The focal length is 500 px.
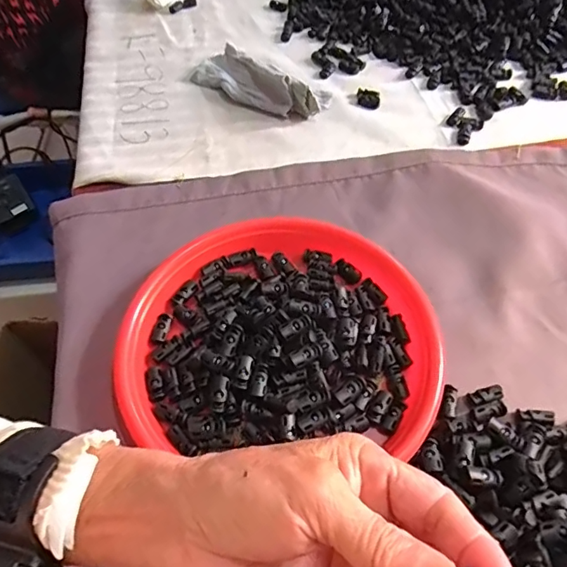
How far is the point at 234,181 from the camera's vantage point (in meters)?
0.54

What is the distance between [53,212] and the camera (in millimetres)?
518

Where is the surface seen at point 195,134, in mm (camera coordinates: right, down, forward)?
(-105, -178, 594)

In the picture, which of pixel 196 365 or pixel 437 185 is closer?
pixel 196 365

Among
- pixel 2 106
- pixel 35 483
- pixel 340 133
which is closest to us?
pixel 35 483

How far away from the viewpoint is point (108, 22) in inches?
29.31

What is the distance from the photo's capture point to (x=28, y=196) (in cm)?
90.0

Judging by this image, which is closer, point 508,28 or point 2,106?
point 508,28

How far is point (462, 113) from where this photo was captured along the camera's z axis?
1.962 feet

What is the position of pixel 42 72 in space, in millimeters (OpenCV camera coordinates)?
(-480, -419, 989)

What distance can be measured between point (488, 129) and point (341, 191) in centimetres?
20.6

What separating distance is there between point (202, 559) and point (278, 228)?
1.078 ft

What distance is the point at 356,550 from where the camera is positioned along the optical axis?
0.17 meters

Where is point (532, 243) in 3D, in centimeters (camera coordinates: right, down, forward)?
(24.2, -3.9, 48.4)

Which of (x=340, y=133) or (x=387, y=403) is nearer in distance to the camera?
(x=387, y=403)

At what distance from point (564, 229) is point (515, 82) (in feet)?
0.81

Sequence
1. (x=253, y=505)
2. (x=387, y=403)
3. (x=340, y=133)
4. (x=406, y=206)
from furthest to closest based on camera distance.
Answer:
1. (x=340, y=133)
2. (x=406, y=206)
3. (x=387, y=403)
4. (x=253, y=505)

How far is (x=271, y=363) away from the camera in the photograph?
0.40 metres

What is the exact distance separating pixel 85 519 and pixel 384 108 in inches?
21.75

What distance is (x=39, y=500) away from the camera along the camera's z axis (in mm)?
209

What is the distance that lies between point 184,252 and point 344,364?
0.18 m

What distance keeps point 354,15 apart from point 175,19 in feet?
0.86

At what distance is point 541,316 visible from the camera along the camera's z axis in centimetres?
44.2
